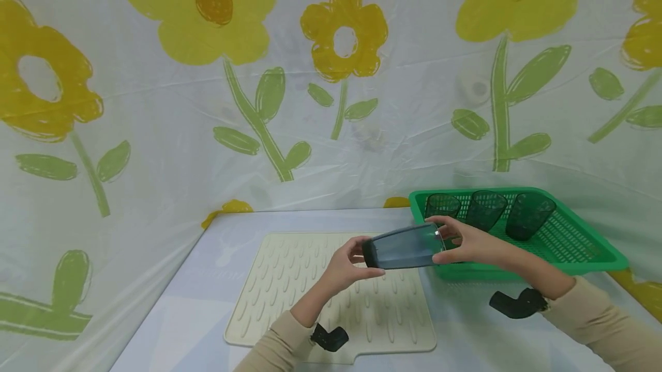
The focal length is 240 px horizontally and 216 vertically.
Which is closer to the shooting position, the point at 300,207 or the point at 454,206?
the point at 454,206

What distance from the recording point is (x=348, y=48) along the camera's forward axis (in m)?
0.525

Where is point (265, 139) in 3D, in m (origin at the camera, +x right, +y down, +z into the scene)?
(-0.180, -0.137, 0.652)

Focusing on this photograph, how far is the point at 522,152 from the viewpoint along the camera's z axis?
2.082 ft

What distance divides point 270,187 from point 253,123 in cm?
21.7

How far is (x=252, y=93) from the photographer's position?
582mm

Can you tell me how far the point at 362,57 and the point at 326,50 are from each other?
82 mm

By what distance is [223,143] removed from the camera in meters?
0.645

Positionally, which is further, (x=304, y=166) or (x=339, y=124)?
(x=304, y=166)

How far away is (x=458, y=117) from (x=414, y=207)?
0.279 metres

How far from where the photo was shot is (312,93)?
58.3cm

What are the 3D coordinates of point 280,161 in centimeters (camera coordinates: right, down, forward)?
(-14.9, -7.4, 68.9)

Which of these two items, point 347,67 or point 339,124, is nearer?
point 347,67

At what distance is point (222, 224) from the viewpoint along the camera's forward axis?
0.747 m

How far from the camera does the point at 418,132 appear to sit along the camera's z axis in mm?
636

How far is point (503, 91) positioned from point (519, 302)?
51.7 cm

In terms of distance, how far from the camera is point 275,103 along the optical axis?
59.8 cm

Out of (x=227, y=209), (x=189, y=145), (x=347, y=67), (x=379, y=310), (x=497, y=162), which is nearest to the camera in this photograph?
(x=379, y=310)

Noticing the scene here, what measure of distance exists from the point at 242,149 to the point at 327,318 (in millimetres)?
503

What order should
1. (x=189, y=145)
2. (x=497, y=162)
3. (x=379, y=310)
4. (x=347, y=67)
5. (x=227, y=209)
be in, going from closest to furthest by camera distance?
1. (x=379, y=310)
2. (x=347, y=67)
3. (x=189, y=145)
4. (x=497, y=162)
5. (x=227, y=209)

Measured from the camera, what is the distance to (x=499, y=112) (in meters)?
0.607

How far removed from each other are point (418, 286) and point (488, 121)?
0.486 m

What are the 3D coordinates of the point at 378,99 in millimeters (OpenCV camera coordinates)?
(111, -232, 592)
